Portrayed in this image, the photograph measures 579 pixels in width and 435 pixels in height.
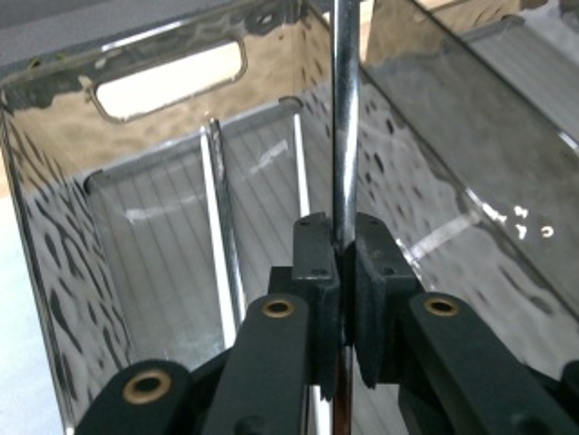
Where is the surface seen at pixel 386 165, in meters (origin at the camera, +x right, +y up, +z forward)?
(0.049, 0.026, 0.194)

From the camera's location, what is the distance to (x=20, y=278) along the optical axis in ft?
0.703

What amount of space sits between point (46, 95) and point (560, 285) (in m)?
0.269

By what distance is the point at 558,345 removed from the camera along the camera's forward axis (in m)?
0.134

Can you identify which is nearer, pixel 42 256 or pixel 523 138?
pixel 42 256

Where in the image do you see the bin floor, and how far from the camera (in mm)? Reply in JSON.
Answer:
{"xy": [165, 272], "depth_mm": 211}

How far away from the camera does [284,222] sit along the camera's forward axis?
0.734 ft

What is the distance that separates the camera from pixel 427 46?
20.6 centimetres

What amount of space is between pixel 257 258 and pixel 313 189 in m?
0.054

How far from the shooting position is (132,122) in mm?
232

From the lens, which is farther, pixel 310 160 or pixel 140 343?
pixel 310 160

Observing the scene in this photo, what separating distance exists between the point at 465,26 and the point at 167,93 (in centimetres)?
23.4

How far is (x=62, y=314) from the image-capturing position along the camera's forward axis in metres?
0.138

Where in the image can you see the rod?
(346, 109)

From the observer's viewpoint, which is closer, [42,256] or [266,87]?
[42,256]

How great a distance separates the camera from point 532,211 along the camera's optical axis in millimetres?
186

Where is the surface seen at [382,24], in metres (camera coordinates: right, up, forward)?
(0.057, 0.118, 0.236)

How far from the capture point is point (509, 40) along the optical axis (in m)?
0.298

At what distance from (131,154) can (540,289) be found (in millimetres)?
228
